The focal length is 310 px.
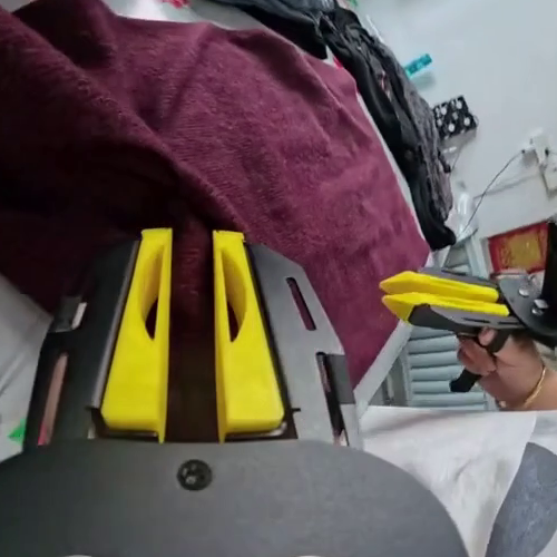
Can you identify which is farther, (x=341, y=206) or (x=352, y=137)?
(x=352, y=137)

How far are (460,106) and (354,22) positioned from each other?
3.784 feet

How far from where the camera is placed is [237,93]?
35.2 cm

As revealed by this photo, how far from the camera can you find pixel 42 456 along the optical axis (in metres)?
0.04

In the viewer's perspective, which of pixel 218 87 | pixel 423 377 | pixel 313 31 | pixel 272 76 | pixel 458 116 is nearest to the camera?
pixel 218 87

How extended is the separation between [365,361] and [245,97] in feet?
1.30

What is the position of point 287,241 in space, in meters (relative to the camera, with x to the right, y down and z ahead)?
(0.012, -0.043, 0.366)

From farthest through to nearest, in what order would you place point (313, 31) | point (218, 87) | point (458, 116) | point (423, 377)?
point (423, 377) → point (458, 116) → point (313, 31) → point (218, 87)

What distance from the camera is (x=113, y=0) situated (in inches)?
9.64

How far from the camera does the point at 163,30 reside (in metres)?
0.27

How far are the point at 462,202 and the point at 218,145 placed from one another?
7.251ft

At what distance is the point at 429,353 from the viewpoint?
7.848 ft

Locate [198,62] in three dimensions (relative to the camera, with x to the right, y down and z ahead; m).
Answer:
(-0.084, -0.255, 0.308)

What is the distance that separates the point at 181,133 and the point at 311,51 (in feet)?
1.91

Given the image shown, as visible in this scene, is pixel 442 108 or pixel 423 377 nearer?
pixel 442 108

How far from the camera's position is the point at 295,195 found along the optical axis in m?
0.39

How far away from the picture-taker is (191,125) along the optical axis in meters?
0.29

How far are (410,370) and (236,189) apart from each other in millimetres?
2645

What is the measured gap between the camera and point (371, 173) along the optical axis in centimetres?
65.6

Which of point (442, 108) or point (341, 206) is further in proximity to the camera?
point (442, 108)

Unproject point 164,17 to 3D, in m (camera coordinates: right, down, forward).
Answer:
(-0.135, -0.347, 0.304)

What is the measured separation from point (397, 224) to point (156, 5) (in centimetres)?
64.5

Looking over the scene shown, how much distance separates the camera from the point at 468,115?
5.917 ft
